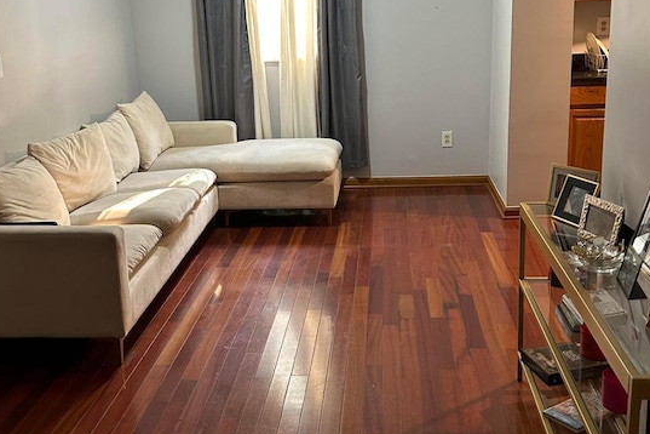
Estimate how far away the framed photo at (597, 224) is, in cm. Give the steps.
Edges: (606, 200), (595, 242)
Actual span ≈ 13.4 cm
Span in the image = sqrt((606 - 595)^2 + (242 - 200)^2) = 43 px
Focal length ≈ 780 px
Depth = focal length * actual span / span in the image = 780 * 13.4 / 43 = 243.1 cm
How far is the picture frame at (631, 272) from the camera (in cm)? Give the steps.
Edges: (632, 243), (638, 299)
Actual span ≈ 15.6 cm
Span in the image = sqrt((638 - 632)^2 + (299 - 243)^2) = 56 px
Depth = focal length * actual span / span in the image = 780 * 15.6 / 56 = 217.3 cm
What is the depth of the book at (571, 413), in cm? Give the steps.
Edges: (545, 416), (598, 393)
Actual span ≈ 18.7 cm
Span in the image = sqrt((598 - 545)^2 + (416 - 393)^2) = 58 px
Depth = focal length * actual span / span in the image = 780 * 18.7 / 58 = 251.5 cm
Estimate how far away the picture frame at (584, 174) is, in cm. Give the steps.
Edges: (549, 183), (599, 183)
Actual span ≈ 18.4 cm
Span in the image = 599 - 549 = 50 px
Depth = focal length * actual span / span in the image = 780 * 18.4 / 50 = 287.0 cm
